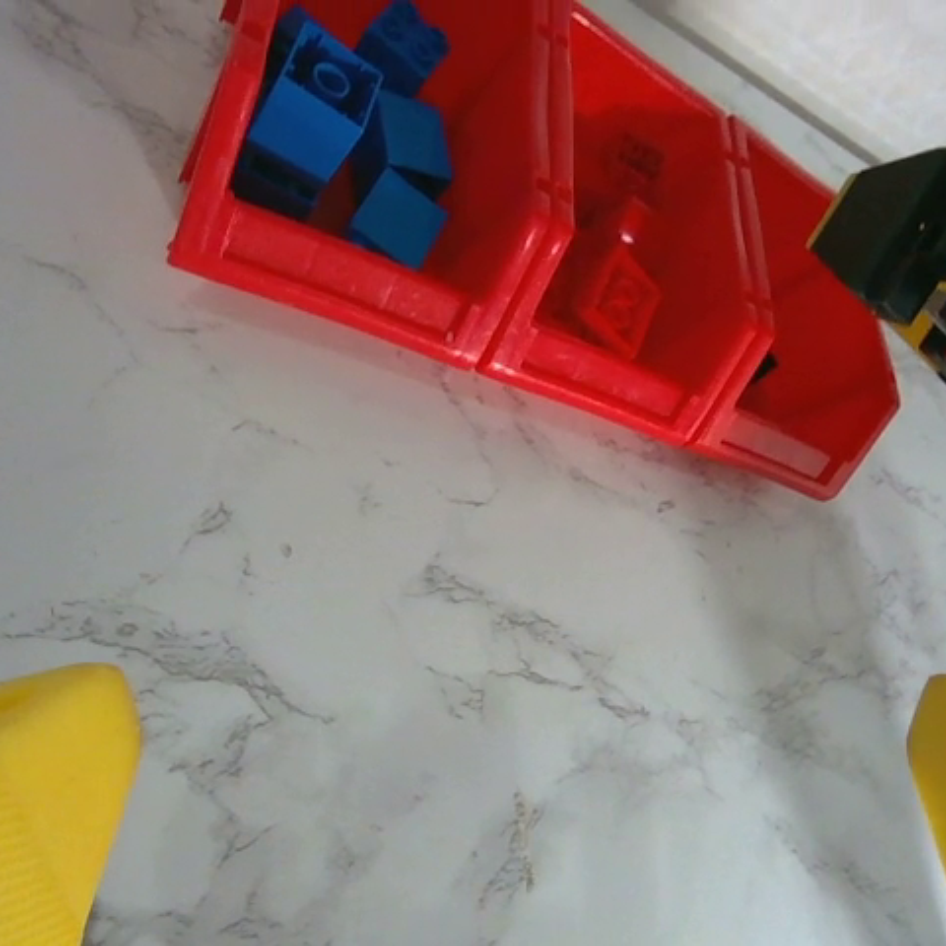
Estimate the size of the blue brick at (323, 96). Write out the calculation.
True size: about 4.7 cm
Edges: (286, 167), (348, 51)
Size in pixels = sqrt((348 - 286)^2 + (167 - 51)^2) = 132 px
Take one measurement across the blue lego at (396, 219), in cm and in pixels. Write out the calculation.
True size: about 3.1 cm
Edges: (364, 201), (435, 240)
Size in pixels = sqrt((435 - 364)^2 + (240 - 201)^2) = 81 px
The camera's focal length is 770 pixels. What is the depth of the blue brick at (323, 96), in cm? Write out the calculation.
Depth = focal length * true size / size in pixels = 770 * 4.7 / 132 = 27.4 cm
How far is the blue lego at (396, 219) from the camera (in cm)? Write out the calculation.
Depth = focal length * true size / size in pixels = 770 * 3.1 / 81 = 29.5 cm
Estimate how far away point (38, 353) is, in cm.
24.5
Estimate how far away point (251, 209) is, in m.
0.254
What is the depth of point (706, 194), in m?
0.398
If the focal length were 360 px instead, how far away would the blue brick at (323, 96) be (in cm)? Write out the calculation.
Depth = focal length * true size / size in pixels = 360 * 4.7 / 132 = 12.8 cm
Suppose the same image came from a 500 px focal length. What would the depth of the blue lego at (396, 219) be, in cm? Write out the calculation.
Depth = focal length * true size / size in pixels = 500 * 3.1 / 81 = 19.1 cm
